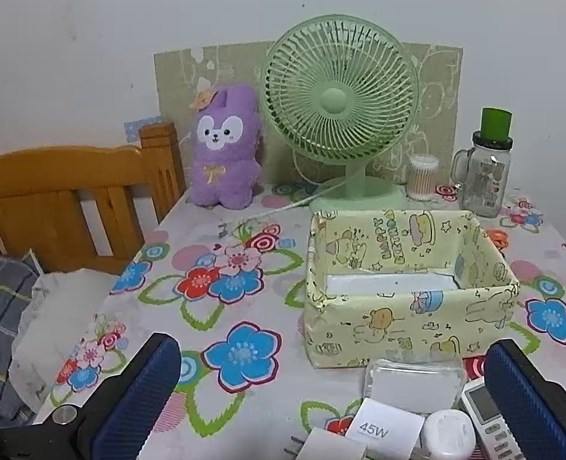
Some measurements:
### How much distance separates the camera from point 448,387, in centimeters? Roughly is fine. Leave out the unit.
27

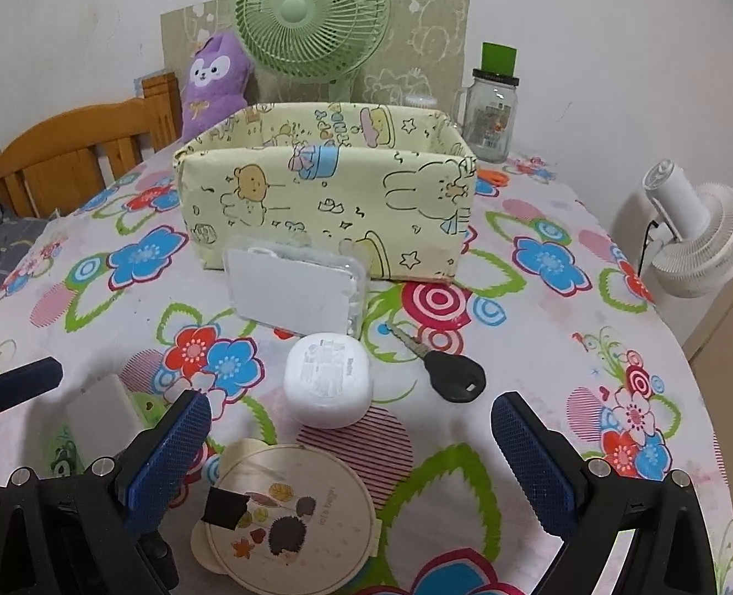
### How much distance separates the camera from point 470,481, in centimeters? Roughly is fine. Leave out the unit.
14

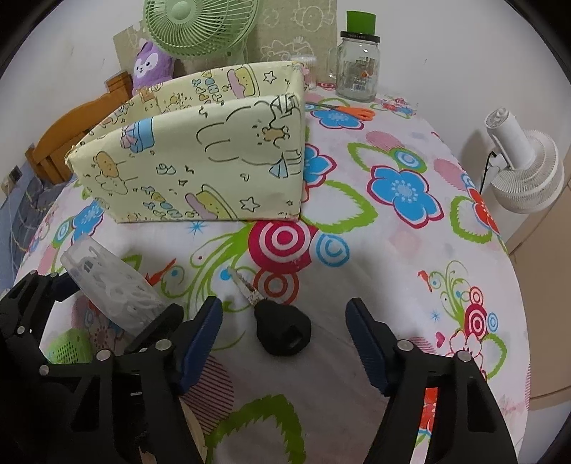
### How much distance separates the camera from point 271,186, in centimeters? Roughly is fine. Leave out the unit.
14

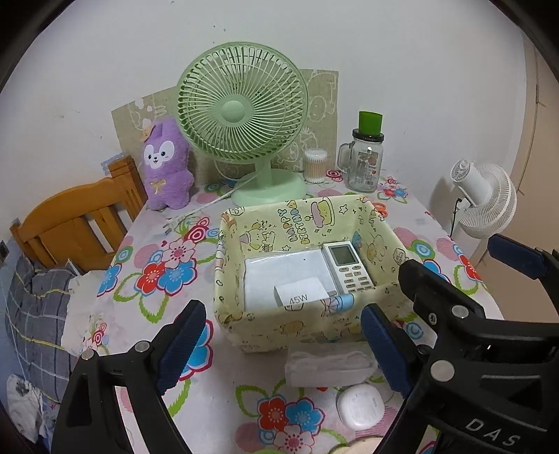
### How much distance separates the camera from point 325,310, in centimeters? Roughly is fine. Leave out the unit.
16

